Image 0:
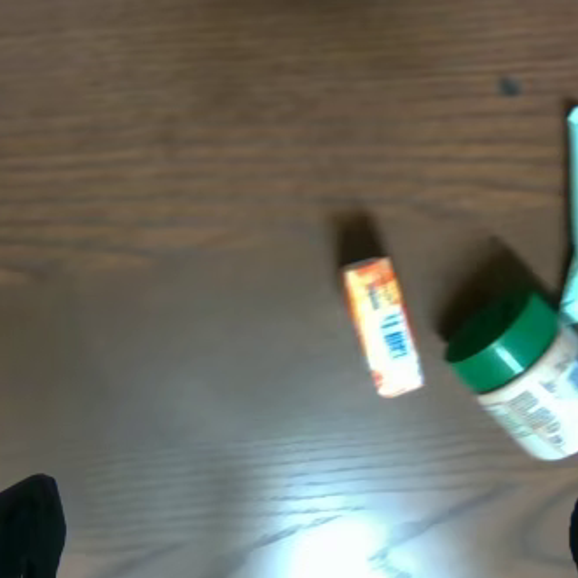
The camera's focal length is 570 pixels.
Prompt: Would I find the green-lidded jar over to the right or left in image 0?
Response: right

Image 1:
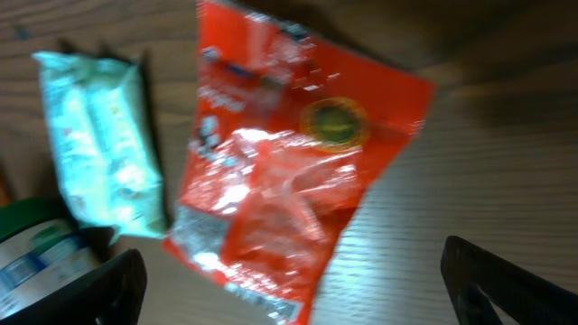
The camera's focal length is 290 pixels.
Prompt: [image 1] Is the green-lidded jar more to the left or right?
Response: left

